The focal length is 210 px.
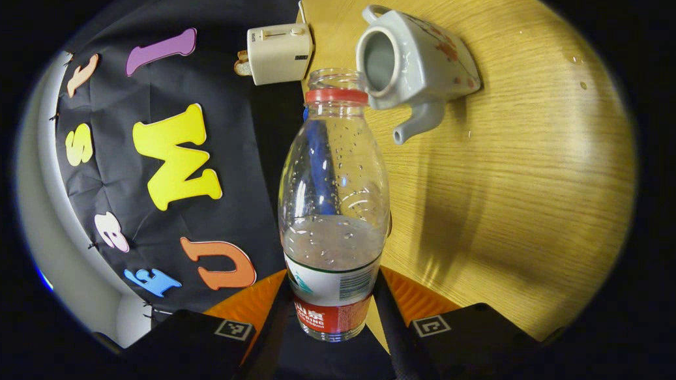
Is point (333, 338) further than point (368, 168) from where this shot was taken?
Yes

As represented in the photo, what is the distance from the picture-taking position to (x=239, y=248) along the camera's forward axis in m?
0.65

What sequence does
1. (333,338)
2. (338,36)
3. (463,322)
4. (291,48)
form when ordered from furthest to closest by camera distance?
(291,48) > (338,36) > (333,338) > (463,322)

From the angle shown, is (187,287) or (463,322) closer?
(463,322)

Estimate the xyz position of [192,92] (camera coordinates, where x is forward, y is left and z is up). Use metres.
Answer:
(0.491, 0.480, 0.365)

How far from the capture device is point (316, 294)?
9.6 cm

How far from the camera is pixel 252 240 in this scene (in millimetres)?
655

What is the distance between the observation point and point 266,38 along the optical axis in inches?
12.20

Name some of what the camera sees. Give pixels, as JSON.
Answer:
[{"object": "pale wooden table", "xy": [518, 194]}, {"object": "red neck ring", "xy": [337, 97]}]

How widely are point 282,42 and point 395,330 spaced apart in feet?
1.68

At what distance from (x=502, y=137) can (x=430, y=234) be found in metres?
0.12

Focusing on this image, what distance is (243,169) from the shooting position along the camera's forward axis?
0.60 meters

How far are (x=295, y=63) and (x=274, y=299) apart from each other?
0.47m

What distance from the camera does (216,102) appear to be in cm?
52.7

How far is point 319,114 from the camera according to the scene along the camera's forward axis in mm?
88

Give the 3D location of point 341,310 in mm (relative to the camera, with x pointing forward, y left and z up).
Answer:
(101, -3, -78)

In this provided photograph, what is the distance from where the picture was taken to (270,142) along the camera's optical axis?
0.60 meters
